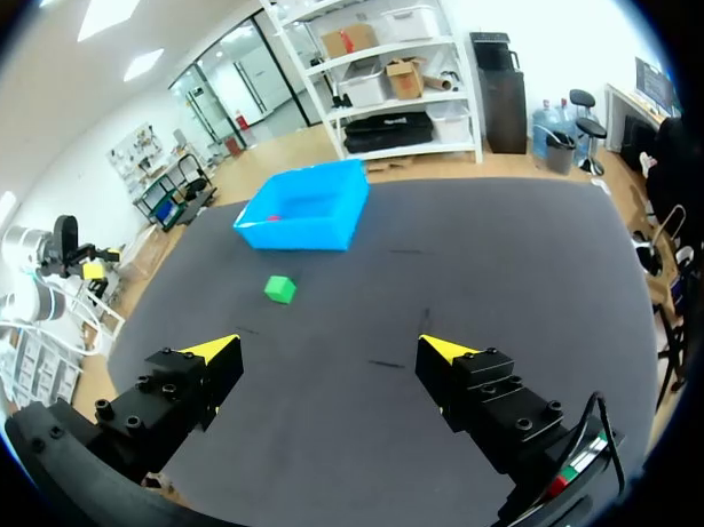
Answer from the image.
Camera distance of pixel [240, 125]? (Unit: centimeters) Close to 357.5 centimeters.
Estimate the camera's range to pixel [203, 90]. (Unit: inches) Close to 117.1 inches.
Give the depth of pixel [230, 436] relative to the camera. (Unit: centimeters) Pixel [230, 436] sits about 23.8 centimeters away.
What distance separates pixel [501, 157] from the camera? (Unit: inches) The camera is 59.4 inches from pixel [501, 157].
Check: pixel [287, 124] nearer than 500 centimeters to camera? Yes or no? yes
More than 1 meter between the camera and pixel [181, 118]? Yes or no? yes
